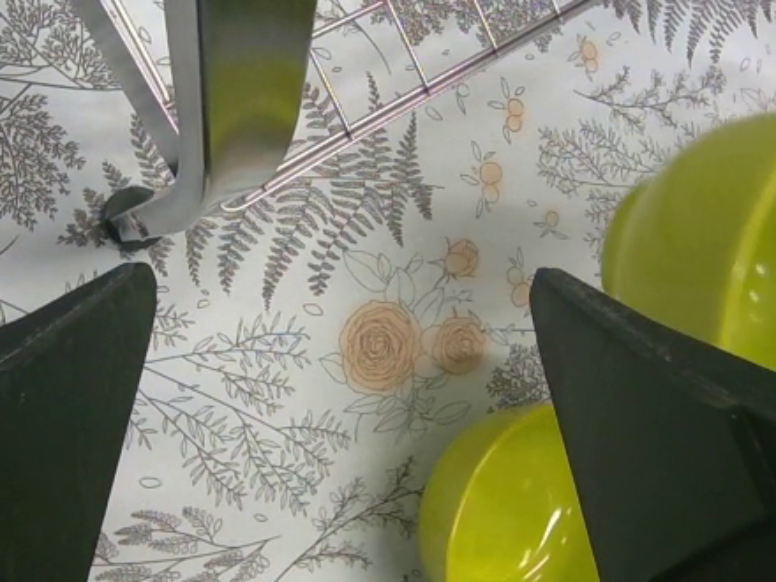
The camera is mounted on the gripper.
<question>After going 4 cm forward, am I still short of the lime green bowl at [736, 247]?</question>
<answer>no</answer>
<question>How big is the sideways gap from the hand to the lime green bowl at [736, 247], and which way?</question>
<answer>Looks like 9.8 cm to the right.</answer>
